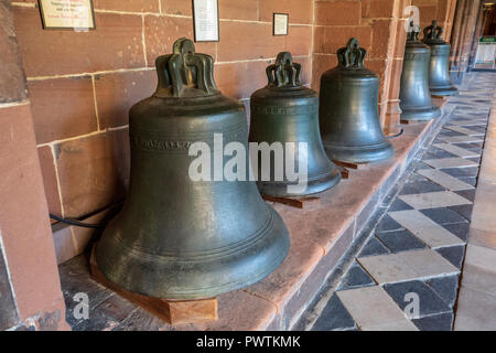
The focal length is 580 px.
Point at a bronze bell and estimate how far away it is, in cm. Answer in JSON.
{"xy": [182, 206], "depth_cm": 211.4}
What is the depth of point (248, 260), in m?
2.188
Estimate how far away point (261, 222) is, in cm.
231.0
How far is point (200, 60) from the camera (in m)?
2.011
